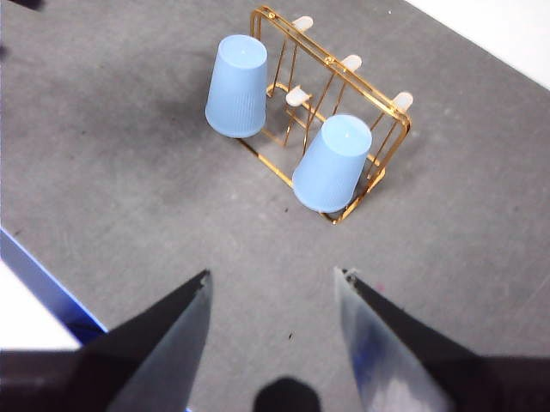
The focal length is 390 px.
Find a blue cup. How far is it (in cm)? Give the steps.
Location: (235, 105)
Edges: (234, 136), (238, 34)
Size in the image = √((238 − 234)² + (136 − 34)²) = 102 px
True size ≈ 12.3 cm
Depth = focal length × true size ÷ size in the image = 390 × 12.3 ÷ 102 = 47.0 cm
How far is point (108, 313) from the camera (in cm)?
43.9
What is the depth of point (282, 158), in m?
0.565
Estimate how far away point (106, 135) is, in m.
0.538
